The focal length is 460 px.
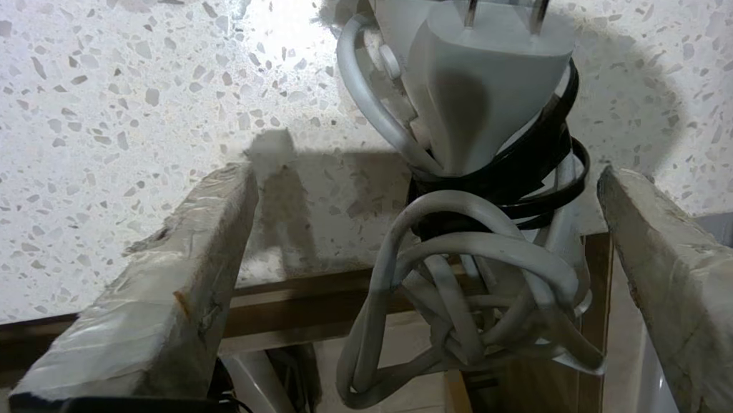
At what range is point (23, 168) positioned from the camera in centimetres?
15.4

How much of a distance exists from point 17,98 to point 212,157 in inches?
2.31

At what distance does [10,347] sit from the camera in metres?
0.182

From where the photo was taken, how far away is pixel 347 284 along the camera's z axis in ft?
0.588

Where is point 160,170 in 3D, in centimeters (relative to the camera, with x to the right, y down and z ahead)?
(-6.8, -1.2, 15.7)

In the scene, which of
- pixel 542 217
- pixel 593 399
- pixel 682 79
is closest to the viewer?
pixel 542 217

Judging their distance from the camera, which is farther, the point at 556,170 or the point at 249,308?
the point at 249,308

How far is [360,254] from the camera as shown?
0.568ft

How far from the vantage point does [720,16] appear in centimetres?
14.6

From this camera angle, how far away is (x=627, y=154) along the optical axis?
0.536 feet

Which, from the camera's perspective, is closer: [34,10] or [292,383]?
[34,10]

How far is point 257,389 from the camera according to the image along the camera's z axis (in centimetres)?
96.4

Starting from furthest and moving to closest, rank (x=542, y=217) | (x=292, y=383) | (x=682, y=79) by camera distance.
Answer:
(x=292, y=383) > (x=682, y=79) > (x=542, y=217)

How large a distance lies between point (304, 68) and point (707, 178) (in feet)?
0.507

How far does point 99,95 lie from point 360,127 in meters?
0.081

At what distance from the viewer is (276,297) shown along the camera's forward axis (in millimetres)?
180

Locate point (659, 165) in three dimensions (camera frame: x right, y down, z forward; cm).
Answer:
(10.9, -1.5, 16.5)

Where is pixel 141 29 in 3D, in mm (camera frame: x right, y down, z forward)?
(-67, -52, 140)

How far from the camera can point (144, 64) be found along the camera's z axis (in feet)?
0.473

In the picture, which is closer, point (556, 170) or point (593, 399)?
point (556, 170)

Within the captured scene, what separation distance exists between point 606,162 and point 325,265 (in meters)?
0.111

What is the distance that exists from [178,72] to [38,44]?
4.0cm
